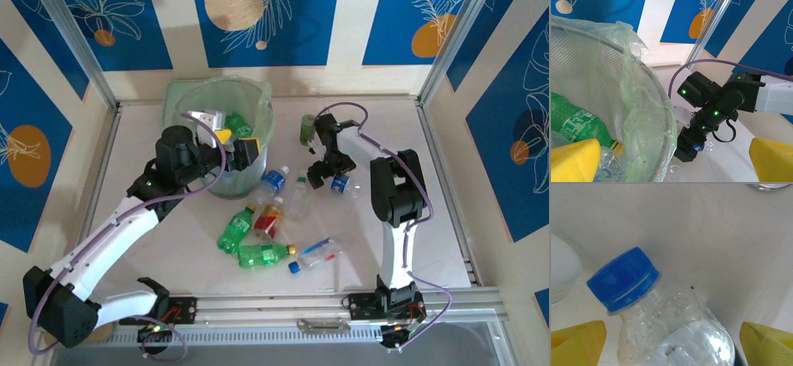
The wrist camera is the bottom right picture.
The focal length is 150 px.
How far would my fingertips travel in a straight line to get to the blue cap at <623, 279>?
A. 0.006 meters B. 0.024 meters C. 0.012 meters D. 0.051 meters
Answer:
D.
